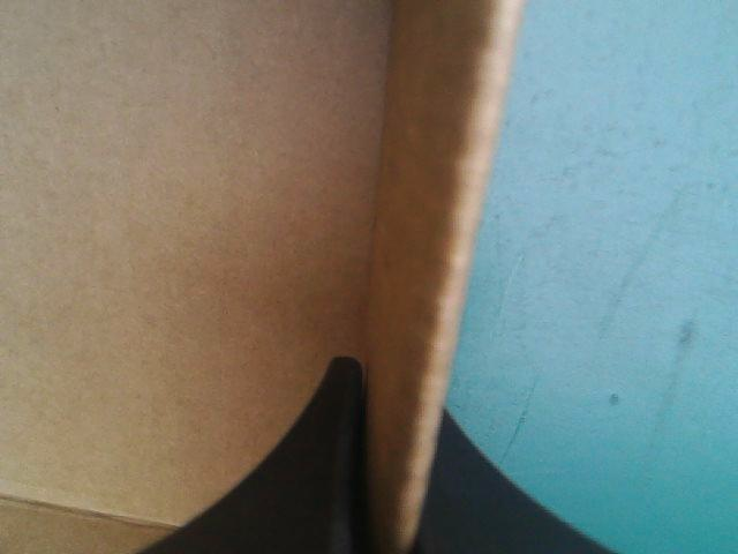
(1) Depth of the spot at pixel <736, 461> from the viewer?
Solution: That's 23 centimetres.
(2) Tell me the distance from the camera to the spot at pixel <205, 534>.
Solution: Maybe 6 centimetres.
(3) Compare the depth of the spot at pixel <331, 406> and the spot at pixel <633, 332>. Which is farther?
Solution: The spot at pixel <633, 332> is further.
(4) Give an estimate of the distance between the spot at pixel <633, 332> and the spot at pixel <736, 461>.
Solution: Roughly 7 centimetres in a straight line.
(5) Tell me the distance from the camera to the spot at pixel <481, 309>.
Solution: I'd estimate 23 centimetres.
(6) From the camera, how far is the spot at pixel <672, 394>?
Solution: I'd say 23 centimetres.
